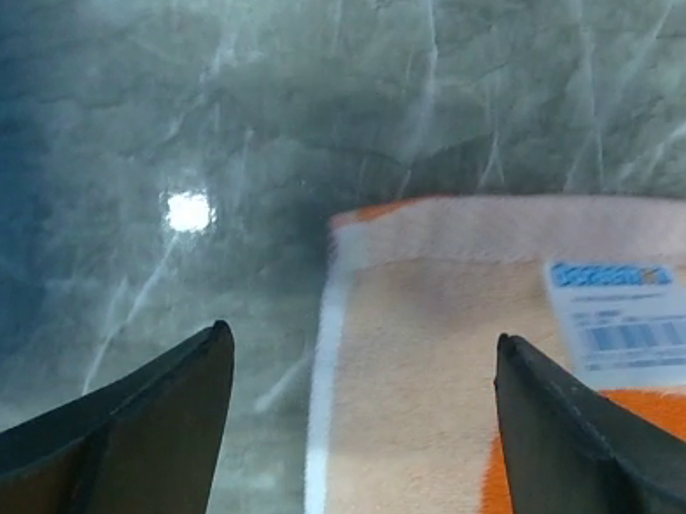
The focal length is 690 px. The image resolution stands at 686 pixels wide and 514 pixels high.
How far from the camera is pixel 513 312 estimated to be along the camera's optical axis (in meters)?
0.17

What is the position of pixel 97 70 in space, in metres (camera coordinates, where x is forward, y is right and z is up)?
(0.152, -0.053, 0.040)

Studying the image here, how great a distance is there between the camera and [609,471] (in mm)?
74

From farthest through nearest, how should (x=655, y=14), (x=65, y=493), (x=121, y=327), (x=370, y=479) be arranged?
(x=370, y=479)
(x=121, y=327)
(x=655, y=14)
(x=65, y=493)

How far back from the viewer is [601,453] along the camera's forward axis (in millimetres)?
80

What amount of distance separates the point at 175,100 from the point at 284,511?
0.12m

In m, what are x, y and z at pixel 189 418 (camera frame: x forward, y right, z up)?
(0.121, -0.026, -0.028)

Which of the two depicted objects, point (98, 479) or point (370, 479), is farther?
point (370, 479)

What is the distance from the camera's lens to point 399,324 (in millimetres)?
178

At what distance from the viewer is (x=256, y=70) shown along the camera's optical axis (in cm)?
15.1

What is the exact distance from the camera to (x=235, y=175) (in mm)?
161

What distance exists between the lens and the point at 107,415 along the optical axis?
0.10 meters

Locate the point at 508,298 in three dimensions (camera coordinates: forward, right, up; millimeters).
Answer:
(173, 42, -11)

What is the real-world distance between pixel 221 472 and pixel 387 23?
0.13 metres

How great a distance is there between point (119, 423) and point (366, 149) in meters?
0.09

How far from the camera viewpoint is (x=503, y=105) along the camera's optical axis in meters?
0.15

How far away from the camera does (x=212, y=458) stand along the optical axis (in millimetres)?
135

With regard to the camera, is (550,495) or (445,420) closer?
(550,495)

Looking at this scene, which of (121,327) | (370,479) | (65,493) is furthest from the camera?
(370,479)

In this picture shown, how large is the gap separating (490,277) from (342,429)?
0.06 metres

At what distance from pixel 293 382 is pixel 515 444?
0.252 ft

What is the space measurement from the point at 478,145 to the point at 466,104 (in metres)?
0.01

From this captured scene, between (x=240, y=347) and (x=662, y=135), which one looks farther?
(x=240, y=347)
